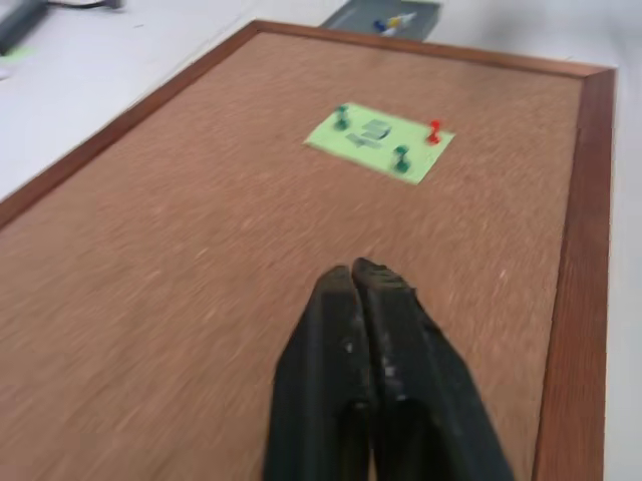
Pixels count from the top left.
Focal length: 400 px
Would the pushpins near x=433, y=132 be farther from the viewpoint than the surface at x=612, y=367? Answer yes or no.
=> yes
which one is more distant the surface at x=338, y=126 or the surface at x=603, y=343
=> the surface at x=338, y=126
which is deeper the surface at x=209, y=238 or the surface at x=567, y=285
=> the surface at x=209, y=238
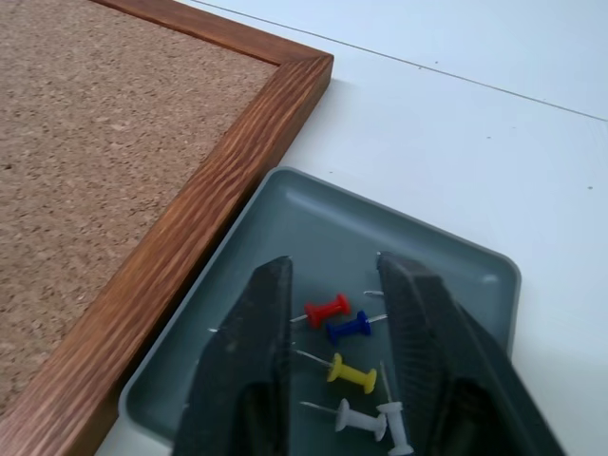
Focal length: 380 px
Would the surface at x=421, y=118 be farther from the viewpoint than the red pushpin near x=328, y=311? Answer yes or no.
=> yes
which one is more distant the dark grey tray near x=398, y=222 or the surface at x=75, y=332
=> the dark grey tray near x=398, y=222
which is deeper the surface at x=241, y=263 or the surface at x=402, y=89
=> the surface at x=402, y=89
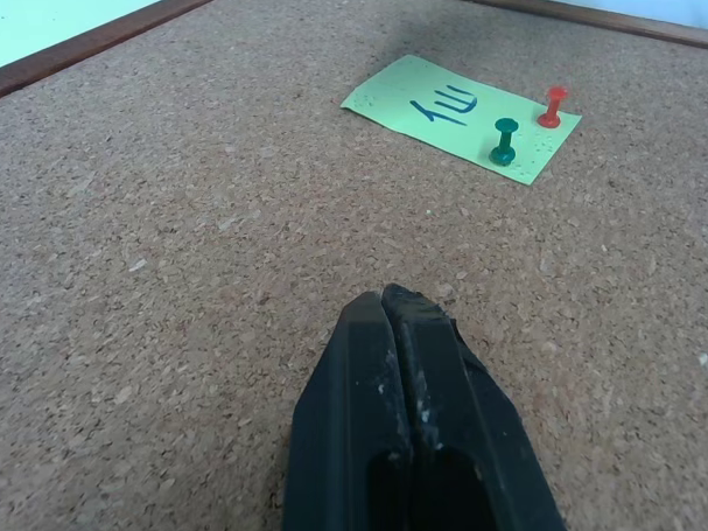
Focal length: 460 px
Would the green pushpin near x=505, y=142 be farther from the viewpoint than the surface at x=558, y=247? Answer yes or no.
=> yes
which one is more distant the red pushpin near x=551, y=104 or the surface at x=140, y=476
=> the red pushpin near x=551, y=104
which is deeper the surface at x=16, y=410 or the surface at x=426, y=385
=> the surface at x=16, y=410
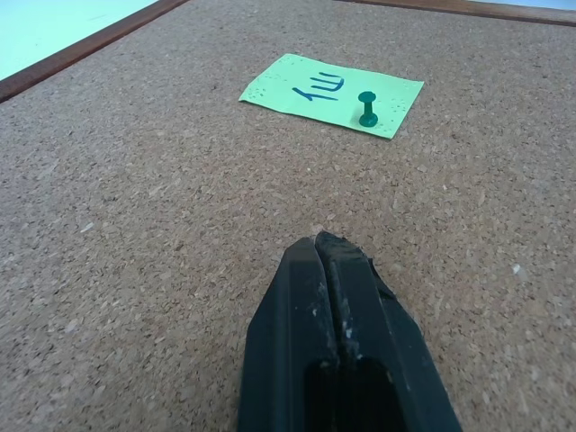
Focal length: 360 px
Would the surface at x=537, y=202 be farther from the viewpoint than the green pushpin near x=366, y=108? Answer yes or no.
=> no
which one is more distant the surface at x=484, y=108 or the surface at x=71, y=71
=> the surface at x=71, y=71
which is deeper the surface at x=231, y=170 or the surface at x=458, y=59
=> the surface at x=458, y=59
